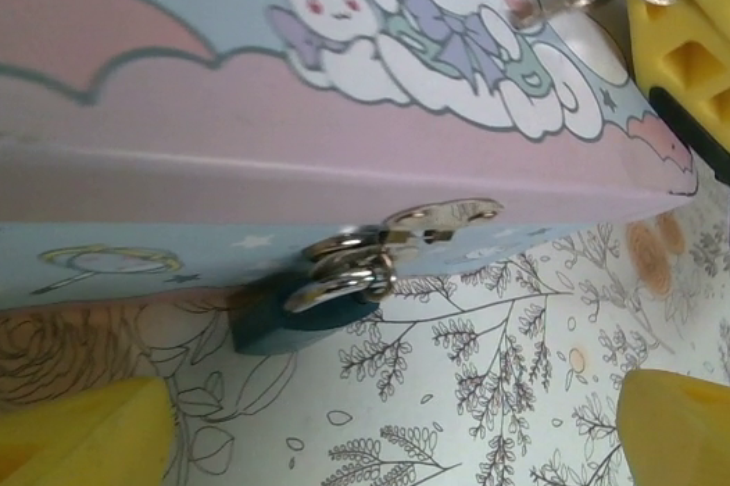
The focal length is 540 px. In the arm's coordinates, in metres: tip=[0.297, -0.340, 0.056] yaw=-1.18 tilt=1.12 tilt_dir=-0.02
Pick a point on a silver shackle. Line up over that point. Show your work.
Silver shackle: pixel (346, 271)
Going straight down, the gripper lands at: (283, 423)
Gap right in the picture ≈ -0.011 m, ignoring height (the point only appears right of the landing spot because of the viewpoint)
Gap up in the picture ≈ 0.021 m
Picture right, in the arm's axes = (cos(yaw), sin(yaw)) = (cos(-1.18), sin(-1.18)) = (0.381, -0.925)
Picture up, in the arm's axes = (-sin(yaw), cos(yaw)) = (0.925, 0.381)
Move = gap right · picture right + gap up · picture up = -0.011 · (0.381, -0.925) + 0.021 · (0.925, 0.381) = (0.015, 0.018) m
Goal = tip + move = (0.297, -0.340) + (0.015, 0.018) = (0.312, -0.322) m
Distance to move = √(0.015² + 0.018²) = 0.023 m
Lined up already (within 0.02 m)? 0.023 ≥ 0.02, so no
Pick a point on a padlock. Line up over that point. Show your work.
Padlock: pixel (286, 311)
Going straight down, the gripper lands at: (283, 423)
Gap right in the picture ≈ -0.015 m
Gap up in the picture ≈ 0.017 m
Picture right, in the arm's axes = (cos(yaw), sin(yaw)) = (cos(-1.18), sin(-1.18)) = (0.381, -0.925)
Picture up, in the arm's axes = (-sin(yaw), cos(yaw)) = (0.925, 0.381)
Move = gap right · picture right + gap up · picture up = -0.015 · (0.381, -0.925) + 0.017 · (0.925, 0.381) = (0.010, 0.020) m
Goal = tip + move = (0.297, -0.340) + (0.010, 0.020) = (0.307, -0.320) m
Distance to move = √(0.010² + 0.020²) = 0.022 m
Lined up already (within 0.02 m)? 0.022 ≥ 0.02, so no
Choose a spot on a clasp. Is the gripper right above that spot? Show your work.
Clasp: pixel (443, 215)
Going straight down, the gripper lands at: (283, 423)
Gap right in the picture ≈ -0.006 m, ignoring height (the point only appears right of the landing spot because of the viewpoint)
Gap up in the picture ≈ 0.025 m
Picture right, in the arm's axes = (cos(yaw), sin(yaw)) = (cos(-1.18), sin(-1.18)) = (0.381, -0.925)
Picture up, in the arm's axes = (-sin(yaw), cos(yaw)) = (0.925, 0.381)
Move = gap right · picture right + gap up · picture up = -0.006 · (0.381, -0.925) + 0.025 · (0.925, 0.381) = (0.021, 0.015) m
Goal = tip + move = (0.297, -0.340) + (0.021, 0.015) = (0.318, -0.325) m
Distance to move = √(0.021² + 0.015²) = 0.026 m
Lined up (within 0.02 m)? 0.026 ≥ 0.02, so no
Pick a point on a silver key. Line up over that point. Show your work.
Silver key: pixel (586, 0)
Going straight down, the gripper lands at: (283, 423)
Gap right in the picture ≈ 0.020 m
Gap up in the picture ≈ 0.076 m
Picture right, in the arm's axes = (cos(yaw), sin(yaw)) = (cos(-1.18), sin(-1.18)) = (0.381, -0.925)
Picture up, in the arm's axes = (-sin(yaw), cos(yaw)) = (0.925, 0.381)
Move = gap right · picture right + gap up · picture up = 0.020 · (0.381, -0.925) + 0.076 · (0.925, 0.381) = (0.078, 0.010) m
Goal = tip + move = (0.297, -0.340) + (0.078, 0.010) = (0.375, -0.330) m
Distance to move = √(0.078² + 0.010²) = 0.079 m
Lined up already (within 0.02 m)? 0.079 ≥ 0.02, so no
